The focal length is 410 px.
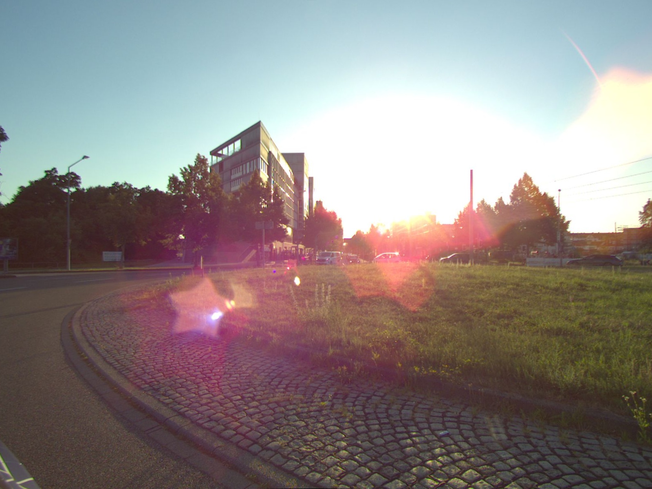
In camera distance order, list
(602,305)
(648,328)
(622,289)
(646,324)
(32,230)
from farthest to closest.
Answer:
1. (32,230)
2. (622,289)
3. (602,305)
4. (646,324)
5. (648,328)

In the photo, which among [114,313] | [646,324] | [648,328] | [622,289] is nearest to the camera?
[648,328]

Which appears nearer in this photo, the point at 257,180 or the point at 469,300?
the point at 469,300

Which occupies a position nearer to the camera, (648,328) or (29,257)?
(648,328)

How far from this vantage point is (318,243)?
70.8 m

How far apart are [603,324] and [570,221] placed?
7167 centimetres

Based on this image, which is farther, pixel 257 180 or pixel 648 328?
pixel 257 180

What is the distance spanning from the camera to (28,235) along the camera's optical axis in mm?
49755

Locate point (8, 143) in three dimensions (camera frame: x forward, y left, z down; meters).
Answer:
(41.82, 33.42, -10.38)

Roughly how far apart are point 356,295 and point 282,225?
4539cm

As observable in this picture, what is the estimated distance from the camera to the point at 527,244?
69.8m

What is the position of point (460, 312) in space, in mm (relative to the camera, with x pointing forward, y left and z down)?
(7596, -2477, 1224)

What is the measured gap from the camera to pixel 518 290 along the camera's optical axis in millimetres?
11370

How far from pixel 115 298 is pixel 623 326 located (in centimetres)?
1242

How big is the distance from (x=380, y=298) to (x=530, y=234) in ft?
214

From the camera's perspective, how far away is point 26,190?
71.8 metres

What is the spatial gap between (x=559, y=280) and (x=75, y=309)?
14367 millimetres

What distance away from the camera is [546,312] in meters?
7.19

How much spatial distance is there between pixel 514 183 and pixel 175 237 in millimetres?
56254

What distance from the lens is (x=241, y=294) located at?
11101 mm

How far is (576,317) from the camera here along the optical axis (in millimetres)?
7155

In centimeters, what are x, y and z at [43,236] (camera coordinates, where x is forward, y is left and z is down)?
(5093, 3608, -101)

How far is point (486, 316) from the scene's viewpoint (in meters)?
7.42
